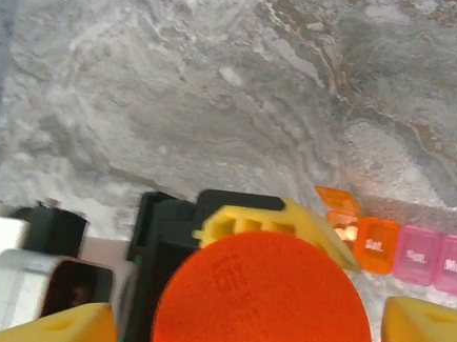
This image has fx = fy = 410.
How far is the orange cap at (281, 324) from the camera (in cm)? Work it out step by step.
True span ≈ 4.8 cm
Endpoints: (154, 324), (368, 324)
Span in the image = 368 − 154 = 214 px
Distance from the camera = focal length × true span ÷ span in the image = 410 × 4.8 ÷ 214 = 9.2 cm
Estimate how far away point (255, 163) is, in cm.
39.7
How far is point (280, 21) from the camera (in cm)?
39.6
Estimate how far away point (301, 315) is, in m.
0.09
